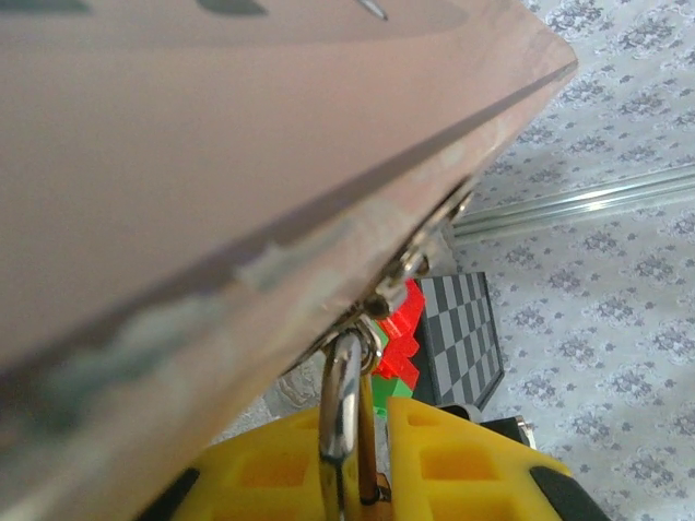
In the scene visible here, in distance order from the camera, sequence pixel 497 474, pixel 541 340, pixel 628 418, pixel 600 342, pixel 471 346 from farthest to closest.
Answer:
pixel 541 340, pixel 600 342, pixel 628 418, pixel 471 346, pixel 497 474

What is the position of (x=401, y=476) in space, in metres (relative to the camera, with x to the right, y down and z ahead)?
(0.008, 0.031, 0.060)

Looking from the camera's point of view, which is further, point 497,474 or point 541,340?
point 541,340

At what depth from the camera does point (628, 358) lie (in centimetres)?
63.8

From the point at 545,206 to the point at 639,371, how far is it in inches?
11.96

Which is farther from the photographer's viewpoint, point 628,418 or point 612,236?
point 612,236

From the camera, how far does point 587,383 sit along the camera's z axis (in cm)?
65.4

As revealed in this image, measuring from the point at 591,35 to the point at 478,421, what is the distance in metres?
0.459

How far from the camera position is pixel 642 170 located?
0.673m

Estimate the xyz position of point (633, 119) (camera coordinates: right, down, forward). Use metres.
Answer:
(0.386, -0.191, 0.568)

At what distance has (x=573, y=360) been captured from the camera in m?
0.674

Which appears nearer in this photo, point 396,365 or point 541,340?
point 396,365

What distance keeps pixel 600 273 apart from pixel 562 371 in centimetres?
17.5

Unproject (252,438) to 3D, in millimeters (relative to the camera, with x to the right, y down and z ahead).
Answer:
(-16, 30, 72)

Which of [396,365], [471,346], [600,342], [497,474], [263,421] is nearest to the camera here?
[497,474]

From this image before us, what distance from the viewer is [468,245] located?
0.830 metres

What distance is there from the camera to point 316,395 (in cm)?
31.3

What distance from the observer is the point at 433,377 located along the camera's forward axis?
415 millimetres

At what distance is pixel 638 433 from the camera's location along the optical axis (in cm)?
60.1

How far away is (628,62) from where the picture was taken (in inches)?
19.08

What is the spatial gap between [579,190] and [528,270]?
160mm

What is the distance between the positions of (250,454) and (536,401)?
71.8cm

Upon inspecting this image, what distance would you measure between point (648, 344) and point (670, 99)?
1.140 feet
